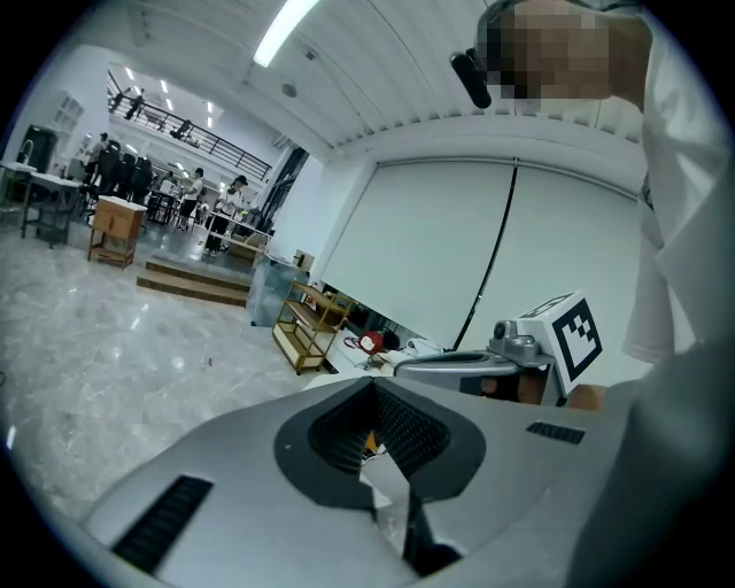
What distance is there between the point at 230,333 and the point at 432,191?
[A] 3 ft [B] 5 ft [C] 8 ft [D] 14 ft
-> C
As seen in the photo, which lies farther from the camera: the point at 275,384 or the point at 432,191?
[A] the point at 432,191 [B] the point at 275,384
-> A
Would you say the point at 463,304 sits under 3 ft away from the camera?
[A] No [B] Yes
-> A
